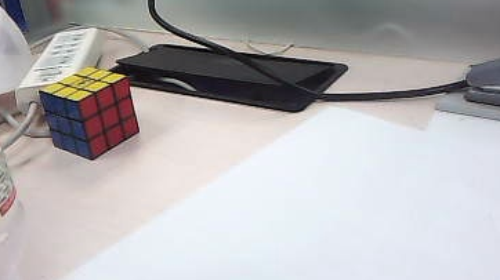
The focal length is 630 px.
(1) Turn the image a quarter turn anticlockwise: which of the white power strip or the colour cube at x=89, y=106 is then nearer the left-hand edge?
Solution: The white power strip.
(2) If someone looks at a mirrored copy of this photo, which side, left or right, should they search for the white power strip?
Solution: Right.
